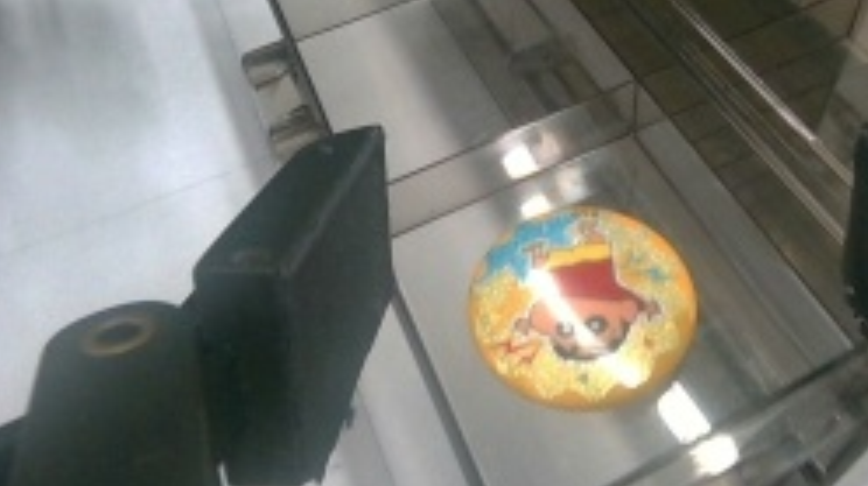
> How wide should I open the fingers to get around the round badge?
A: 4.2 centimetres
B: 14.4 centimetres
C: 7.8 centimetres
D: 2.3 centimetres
A
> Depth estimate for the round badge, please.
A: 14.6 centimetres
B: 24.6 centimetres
A
